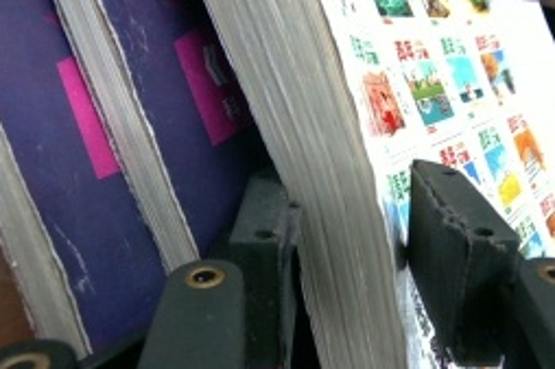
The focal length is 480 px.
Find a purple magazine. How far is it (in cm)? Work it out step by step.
Pixel: (108, 252)
Edge pixels: (4, 131), (87, 97)
Span in pixels = √((87 − 4)² + (131 − 97)²) = 90 px
Actual span ≈ 1.6 cm
Distance = focal length × actual span / span in pixels = 480 × 1.6 / 90 = 8.5 cm
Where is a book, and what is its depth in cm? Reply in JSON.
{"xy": [394, 53], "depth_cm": 13.4}
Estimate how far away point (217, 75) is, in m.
0.103
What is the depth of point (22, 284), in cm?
8.4
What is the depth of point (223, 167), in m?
0.088
